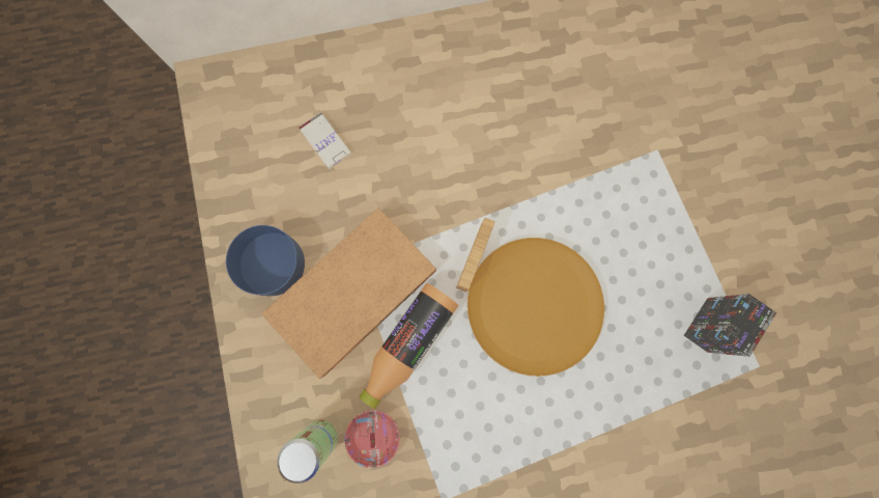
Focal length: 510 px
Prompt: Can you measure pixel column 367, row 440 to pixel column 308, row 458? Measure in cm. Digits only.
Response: 14.1

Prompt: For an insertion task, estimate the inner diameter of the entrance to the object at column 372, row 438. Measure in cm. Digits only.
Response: 7.6

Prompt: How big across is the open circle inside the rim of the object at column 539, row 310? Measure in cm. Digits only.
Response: 20.9

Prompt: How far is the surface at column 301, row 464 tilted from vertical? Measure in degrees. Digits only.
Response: 90

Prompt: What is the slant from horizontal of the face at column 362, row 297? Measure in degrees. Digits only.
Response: 0

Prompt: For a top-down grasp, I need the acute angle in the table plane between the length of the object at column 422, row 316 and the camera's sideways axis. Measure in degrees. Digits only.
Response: 55

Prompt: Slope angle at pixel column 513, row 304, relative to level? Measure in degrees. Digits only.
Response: 0

